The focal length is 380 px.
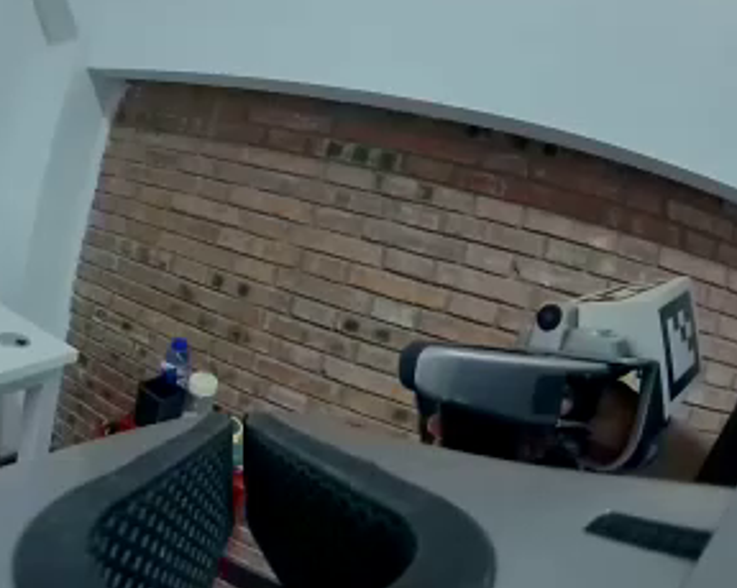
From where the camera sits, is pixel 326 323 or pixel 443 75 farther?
pixel 326 323

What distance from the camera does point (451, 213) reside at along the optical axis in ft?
3.09

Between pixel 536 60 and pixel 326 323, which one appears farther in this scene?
pixel 326 323

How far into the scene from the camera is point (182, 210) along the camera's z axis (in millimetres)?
957

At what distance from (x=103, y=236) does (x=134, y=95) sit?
0.47m

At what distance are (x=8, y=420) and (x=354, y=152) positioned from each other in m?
1.38

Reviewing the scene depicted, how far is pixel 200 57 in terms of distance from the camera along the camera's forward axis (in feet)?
2.46

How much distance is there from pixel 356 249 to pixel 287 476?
34.60 inches

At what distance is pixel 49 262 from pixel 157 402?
0.58 meters

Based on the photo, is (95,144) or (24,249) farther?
(95,144)

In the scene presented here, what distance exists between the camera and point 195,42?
743 mm

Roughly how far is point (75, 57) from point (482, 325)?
1302mm

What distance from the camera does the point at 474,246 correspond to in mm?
948

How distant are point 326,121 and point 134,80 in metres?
0.65

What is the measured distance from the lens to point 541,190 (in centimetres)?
93.4

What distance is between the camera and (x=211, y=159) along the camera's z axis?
3.088ft

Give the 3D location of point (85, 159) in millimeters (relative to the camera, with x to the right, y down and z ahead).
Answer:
(-835, -396, 899)

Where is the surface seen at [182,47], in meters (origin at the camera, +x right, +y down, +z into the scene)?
(-0.422, -0.609, 0.745)

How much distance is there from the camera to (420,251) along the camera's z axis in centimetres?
95.1

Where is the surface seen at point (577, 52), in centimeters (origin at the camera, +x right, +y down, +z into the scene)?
(47.7, -47.7, 73.5)

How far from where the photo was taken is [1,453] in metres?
0.91
